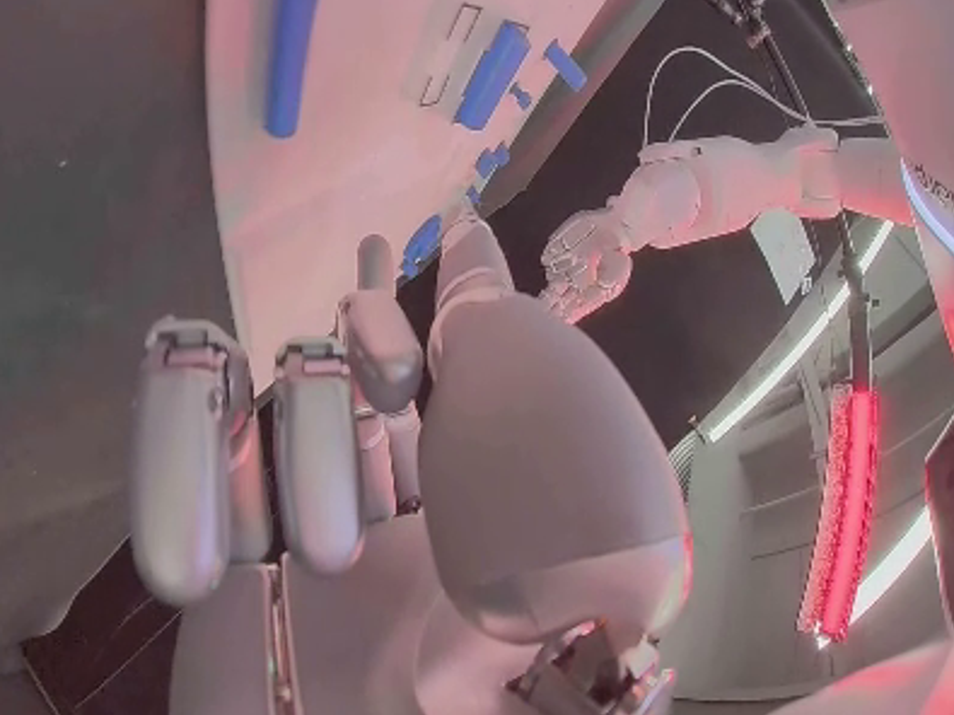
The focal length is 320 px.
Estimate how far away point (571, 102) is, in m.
0.529
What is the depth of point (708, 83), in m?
0.502
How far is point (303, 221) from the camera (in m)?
0.180
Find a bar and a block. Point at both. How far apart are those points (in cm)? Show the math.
Bar: at (293, 51), depth: about 8.4 cm
Block: at (489, 73), depth: about 17.3 cm
Gap in the image plane: about 8.8 cm
Depth gap = 17.3 - 8.4 = 8.9 cm
Total distance = sqrt(gap in the image plane^2 + depth gap^2) = sqrt(8.8^2 + 8.9^2) = 12.5 cm
